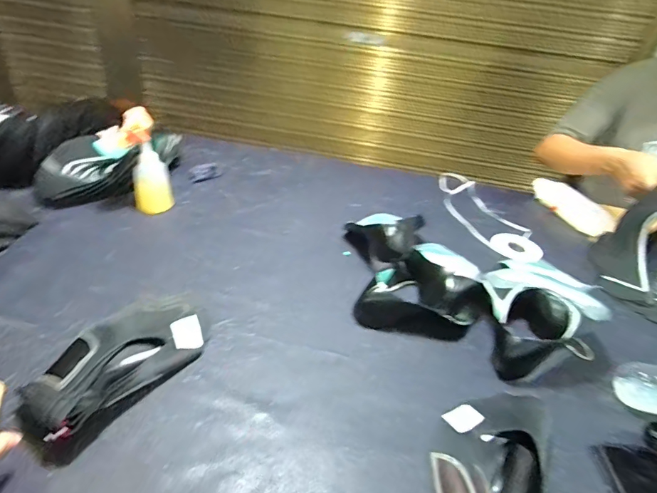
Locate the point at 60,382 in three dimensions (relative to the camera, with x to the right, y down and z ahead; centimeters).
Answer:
(-30.4, 15.4, 46.3)

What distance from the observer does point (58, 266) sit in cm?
68.2

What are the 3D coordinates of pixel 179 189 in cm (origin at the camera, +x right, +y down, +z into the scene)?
(-34.0, -13.1, 93.0)

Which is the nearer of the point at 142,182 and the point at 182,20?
the point at 142,182

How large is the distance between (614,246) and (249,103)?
1.956 meters

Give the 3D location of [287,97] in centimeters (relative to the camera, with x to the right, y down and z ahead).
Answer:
(-23.0, -82.5, 227.3)

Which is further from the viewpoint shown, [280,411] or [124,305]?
[124,305]

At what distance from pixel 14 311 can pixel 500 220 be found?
3.236 ft

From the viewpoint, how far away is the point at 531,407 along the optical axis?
20.64 inches

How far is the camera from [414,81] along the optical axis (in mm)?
2230

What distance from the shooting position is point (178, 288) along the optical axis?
0.661 meters

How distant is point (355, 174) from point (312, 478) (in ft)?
2.601

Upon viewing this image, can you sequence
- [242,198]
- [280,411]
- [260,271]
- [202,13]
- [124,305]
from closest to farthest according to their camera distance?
[280,411] < [124,305] < [260,271] < [242,198] < [202,13]

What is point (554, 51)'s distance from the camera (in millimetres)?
1982

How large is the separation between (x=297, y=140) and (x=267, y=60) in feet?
1.474

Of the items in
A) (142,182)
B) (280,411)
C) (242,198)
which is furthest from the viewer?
(242,198)

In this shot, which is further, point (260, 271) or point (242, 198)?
point (242, 198)

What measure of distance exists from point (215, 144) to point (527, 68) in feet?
5.586

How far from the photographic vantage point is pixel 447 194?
107.8 centimetres

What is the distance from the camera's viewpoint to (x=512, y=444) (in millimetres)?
488

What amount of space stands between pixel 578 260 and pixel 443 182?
388 millimetres

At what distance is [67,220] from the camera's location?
794mm

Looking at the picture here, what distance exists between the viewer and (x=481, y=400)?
1.804 ft
